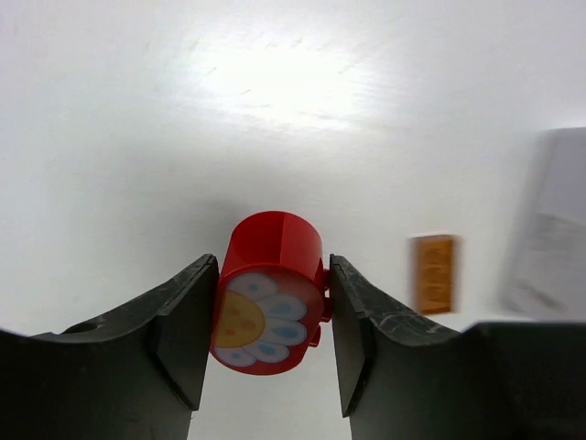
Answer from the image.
**How far back from the lens is pixel (99, 261) (cm)? Answer in a sentence.**
Pixel (99, 261) sits 26.4cm from the camera.

**How far back from the lens is pixel (228, 170) (cm)? Answer in a sentence.**
Pixel (228, 170) sits 25.6cm from the camera.

**How far back from the lens is pixel (334, 404) (cm)? Answer in a sentence.**
Pixel (334, 404) sits 31.5cm from the camera.

